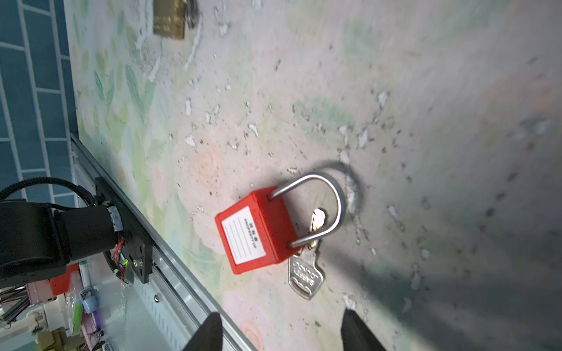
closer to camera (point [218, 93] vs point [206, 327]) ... point [206, 327]
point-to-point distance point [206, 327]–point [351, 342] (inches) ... 2.1
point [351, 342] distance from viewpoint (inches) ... 3.0
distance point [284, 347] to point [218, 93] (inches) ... 6.7
